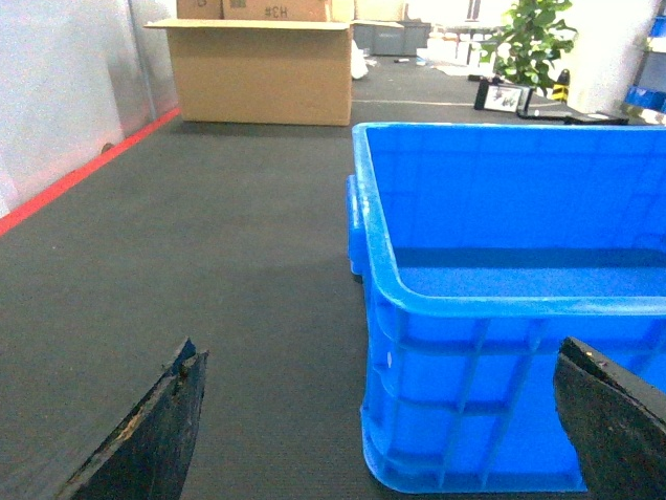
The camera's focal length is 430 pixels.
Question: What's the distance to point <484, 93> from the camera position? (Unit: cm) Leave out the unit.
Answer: 132.8

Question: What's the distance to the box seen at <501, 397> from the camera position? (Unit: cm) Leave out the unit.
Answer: 23.1

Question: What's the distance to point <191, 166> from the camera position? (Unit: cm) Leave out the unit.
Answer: 85.9

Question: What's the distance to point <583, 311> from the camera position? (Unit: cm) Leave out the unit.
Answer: 19.3

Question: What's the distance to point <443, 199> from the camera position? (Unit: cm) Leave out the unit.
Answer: 50.7

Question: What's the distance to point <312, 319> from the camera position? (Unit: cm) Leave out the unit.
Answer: 44.1

